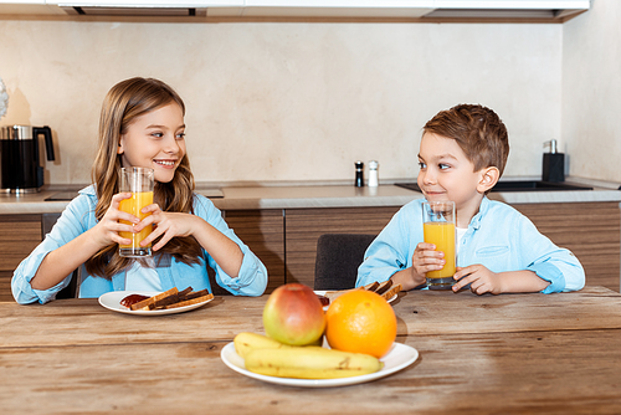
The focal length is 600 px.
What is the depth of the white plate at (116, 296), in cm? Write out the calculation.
Edges: (97, 298), (209, 302)
Real span: about 20.1 cm
Apparent span = sqrt((209 - 97)^2 + (302 - 298)^2) = 112 px
Distance = focal length * real span / apparent span = 600 * 20.1 / 112 = 107.7 cm
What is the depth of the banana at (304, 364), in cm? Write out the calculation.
Edges: (244, 361), (382, 364)
Real span: about 16.5 cm
Apparent span = sqrt((382 - 244)^2 + (364 - 361)^2) = 138 px
Distance = focal length * real span / apparent span = 600 * 16.5 / 138 = 71.7 cm
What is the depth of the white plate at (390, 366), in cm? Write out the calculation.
Edges: (220, 359), (417, 359)
Real span: about 24.3 cm
Apparent span = 417 - 220 = 197 px
Distance = focal length * real span / apparent span = 600 * 24.3 / 197 = 74.0 cm
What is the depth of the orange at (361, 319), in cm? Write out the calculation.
Edges: (326, 323), (396, 323)
Real span: about 9.0 cm
Apparent span = 396 - 326 = 70 px
Distance = focal length * real span / apparent span = 600 * 9.0 / 70 = 77.1 cm
